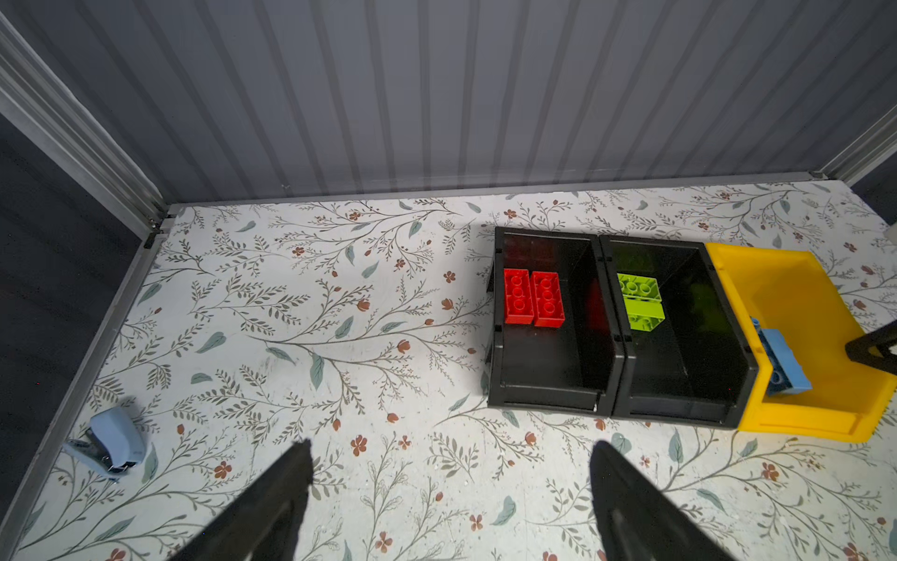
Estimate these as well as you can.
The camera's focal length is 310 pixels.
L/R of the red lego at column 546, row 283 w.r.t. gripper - Right.
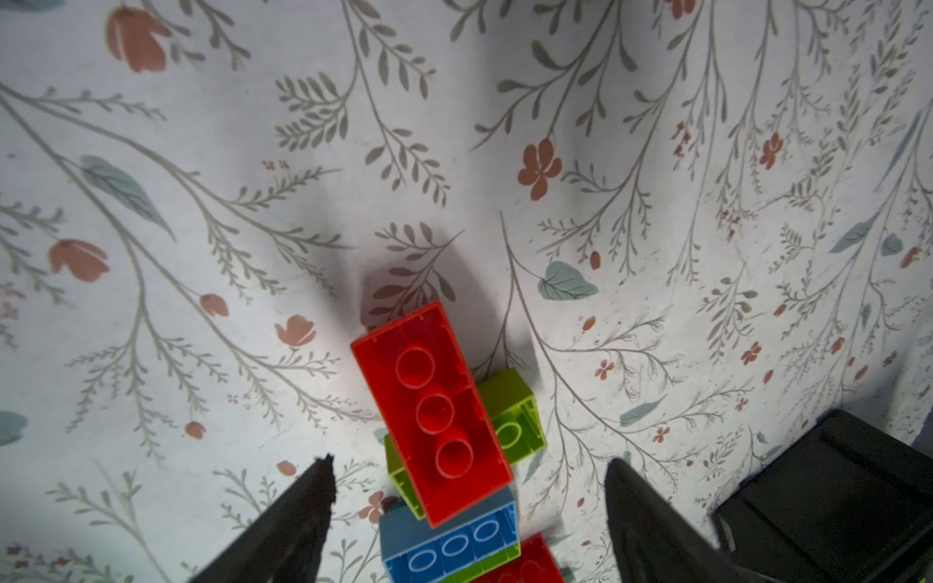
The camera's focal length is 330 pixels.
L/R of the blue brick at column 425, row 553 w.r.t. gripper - Left.
